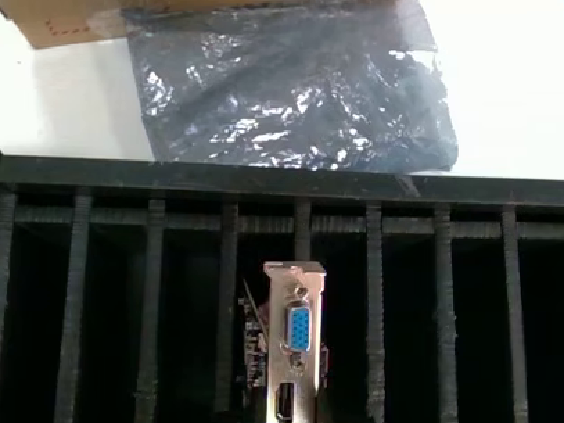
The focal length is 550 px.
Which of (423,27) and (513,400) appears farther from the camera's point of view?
(423,27)

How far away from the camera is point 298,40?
437mm

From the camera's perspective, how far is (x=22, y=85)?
0.43m

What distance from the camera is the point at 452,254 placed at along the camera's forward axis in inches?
12.50

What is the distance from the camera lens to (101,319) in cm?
28.3

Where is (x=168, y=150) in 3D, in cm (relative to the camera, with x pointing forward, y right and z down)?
(41.9, -8.9, -4.7)

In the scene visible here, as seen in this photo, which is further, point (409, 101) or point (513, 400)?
point (409, 101)

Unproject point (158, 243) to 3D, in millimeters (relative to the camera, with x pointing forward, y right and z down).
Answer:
(273, -62, 16)

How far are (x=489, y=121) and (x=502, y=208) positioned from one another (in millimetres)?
194

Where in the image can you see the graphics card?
[290,401]

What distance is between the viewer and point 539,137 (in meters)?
0.47

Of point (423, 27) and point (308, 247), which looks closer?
point (308, 247)

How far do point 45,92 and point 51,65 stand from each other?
23 mm

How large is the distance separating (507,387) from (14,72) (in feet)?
1.37

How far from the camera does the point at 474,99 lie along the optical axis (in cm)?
46.7

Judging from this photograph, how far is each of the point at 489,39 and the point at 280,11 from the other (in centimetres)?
18.9

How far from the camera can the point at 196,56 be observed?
1.387ft

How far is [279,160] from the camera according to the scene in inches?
16.73
